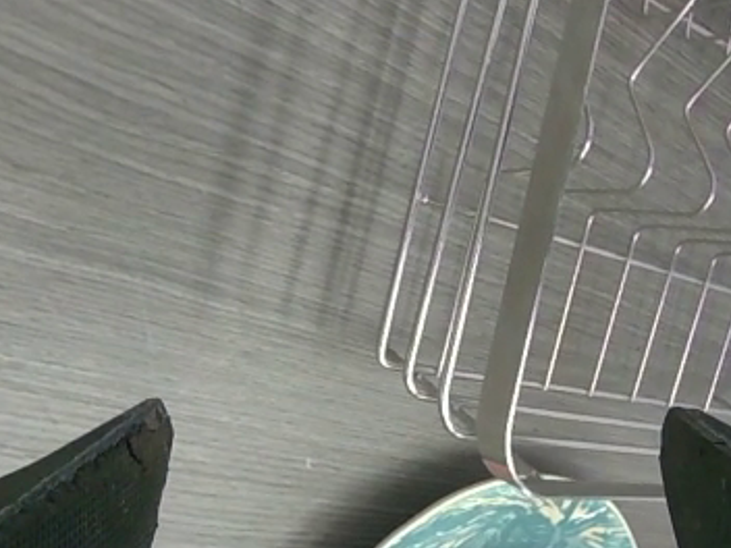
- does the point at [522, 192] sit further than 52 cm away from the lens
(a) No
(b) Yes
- a
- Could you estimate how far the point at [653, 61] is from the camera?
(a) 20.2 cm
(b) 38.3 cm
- b
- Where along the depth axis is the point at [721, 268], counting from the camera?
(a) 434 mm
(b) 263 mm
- a
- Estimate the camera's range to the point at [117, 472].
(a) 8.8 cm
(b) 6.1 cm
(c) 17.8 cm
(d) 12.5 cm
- d
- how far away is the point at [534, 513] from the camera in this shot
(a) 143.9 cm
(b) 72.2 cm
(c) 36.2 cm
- c
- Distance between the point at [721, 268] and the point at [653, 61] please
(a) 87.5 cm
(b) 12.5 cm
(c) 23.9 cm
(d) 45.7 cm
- b
